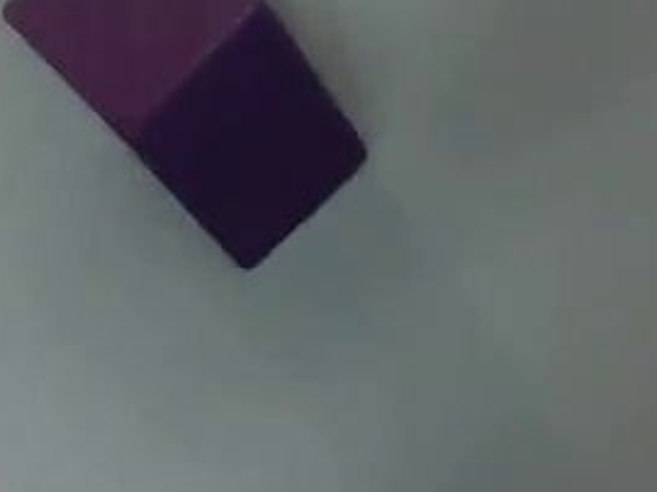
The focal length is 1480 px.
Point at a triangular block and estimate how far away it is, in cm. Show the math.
Location: (186, 81)
Edge pixels: (121, 143), (266, 5)
Span in the image = √((266 - 121)² + (143 - 5)²) = 200 px
Physical span ≈ 2.8 cm
Depth = focal length × physical span / span in the image = 1480 × 2.8 / 200 = 20.7 cm
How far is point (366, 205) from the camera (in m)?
0.24
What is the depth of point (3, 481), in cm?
23.9
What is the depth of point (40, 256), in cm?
23.8
